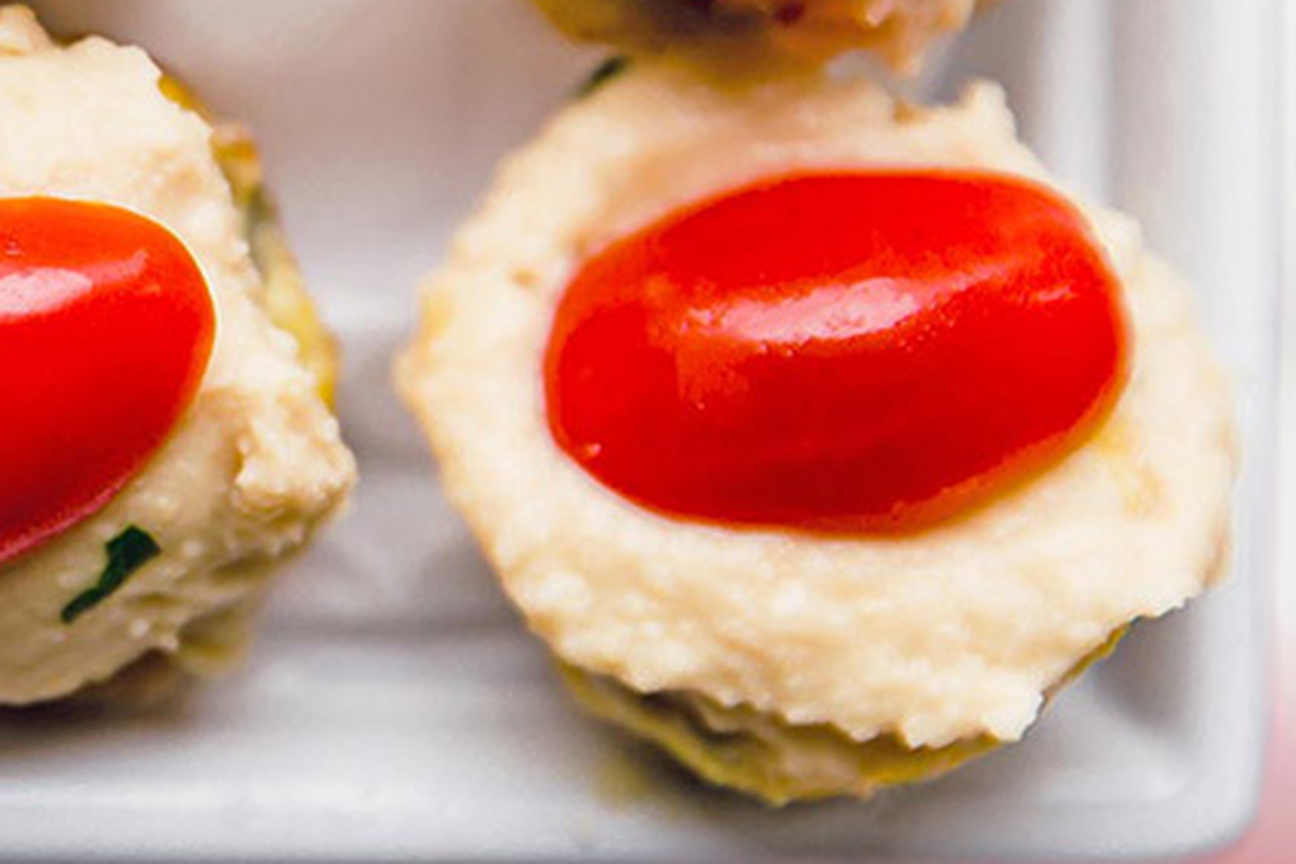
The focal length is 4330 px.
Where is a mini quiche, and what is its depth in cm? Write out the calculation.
Location: (816, 421)
Opposite edges: (436, 280), (1220, 568)
Span in pixels = sqrt((1220 - 436)**2 + (568 - 280)**2) = 835 px
Real span ~ 4.4 cm
Distance = focal length * real span / span in pixels = 4330 * 4.4 / 835 = 22.8 cm
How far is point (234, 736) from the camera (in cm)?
24.3
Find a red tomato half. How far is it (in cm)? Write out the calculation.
Location: (841, 350)
Opposite edges: (546, 387), (1122, 314)
Span in pixels = sqrt((1122 - 546)**2 + (387 - 314)**2) = 581 px
Real span ~ 3.0 cm
Distance = focal length * real span / span in pixels = 4330 * 3.0 / 581 = 22.4 cm
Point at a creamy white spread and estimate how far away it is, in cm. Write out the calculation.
Location: (801, 589)
Opposite edges: (439, 277), (1174, 608)
Span in pixels = sqrt((1174 - 439)**2 + (608 - 277)**2) = 806 px
Real span ~ 4.2 cm
Distance = focal length * real span / span in pixels = 4330 * 4.2 / 806 = 22.6 cm
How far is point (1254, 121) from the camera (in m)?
0.237
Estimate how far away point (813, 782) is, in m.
0.231
